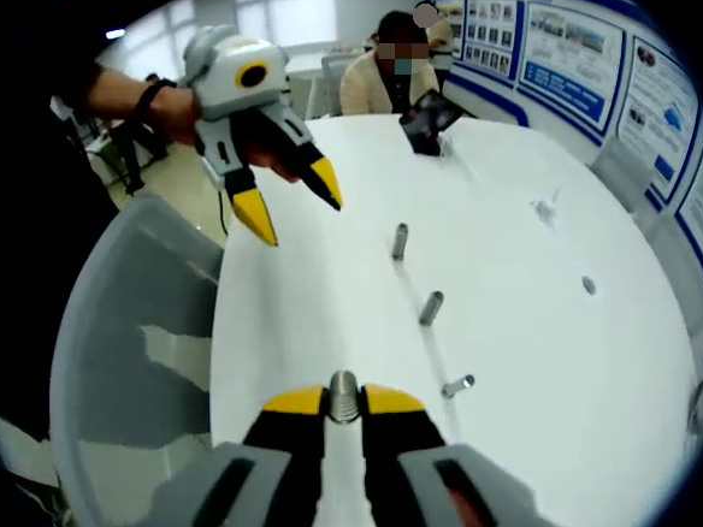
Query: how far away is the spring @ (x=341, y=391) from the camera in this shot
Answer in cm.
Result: Depth: 10.9 cm.
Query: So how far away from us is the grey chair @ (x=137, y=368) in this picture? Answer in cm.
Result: Approximately 19.7 cm.
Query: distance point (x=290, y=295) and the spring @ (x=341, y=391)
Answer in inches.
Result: It comes to 8.2 in.
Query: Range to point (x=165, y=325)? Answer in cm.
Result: Approximately 25.6 cm.
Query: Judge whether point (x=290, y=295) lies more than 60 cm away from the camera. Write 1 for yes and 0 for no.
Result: 0
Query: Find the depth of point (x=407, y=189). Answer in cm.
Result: 43.2 cm from the camera.
